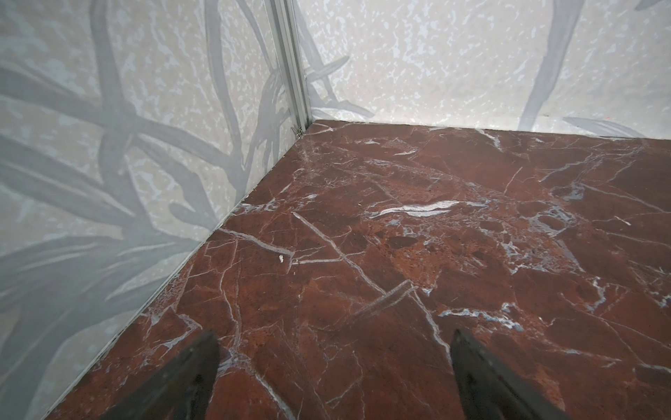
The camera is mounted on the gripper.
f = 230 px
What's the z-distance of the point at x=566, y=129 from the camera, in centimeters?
It's about 35.2 centimeters away.
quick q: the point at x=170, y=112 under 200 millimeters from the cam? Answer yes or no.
No
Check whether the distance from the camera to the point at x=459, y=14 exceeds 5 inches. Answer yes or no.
Yes
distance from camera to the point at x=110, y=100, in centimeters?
Approximately 22.3 centimeters.
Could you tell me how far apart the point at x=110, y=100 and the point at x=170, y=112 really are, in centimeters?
They're about 5.5 centimeters apart.
